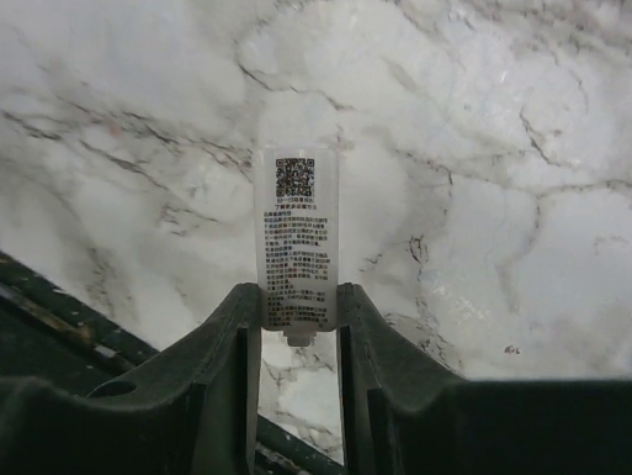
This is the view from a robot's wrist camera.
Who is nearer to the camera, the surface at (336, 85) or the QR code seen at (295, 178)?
QR code seen at (295, 178)
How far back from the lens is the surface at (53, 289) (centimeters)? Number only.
25.7
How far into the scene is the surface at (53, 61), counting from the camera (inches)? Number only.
8.8
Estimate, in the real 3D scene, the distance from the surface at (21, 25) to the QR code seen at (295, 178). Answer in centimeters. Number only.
17.7
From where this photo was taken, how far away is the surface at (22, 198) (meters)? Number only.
0.243
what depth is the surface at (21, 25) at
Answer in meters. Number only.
0.220
